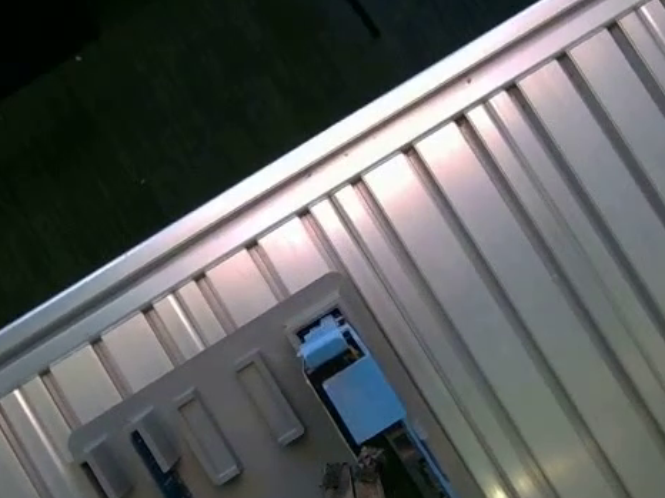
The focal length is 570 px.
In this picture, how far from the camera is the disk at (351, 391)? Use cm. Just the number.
20.6
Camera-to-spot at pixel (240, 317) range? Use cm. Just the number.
36.1
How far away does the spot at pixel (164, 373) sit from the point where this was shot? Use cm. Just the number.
35.7
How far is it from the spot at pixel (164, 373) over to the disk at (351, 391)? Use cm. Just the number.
19.2
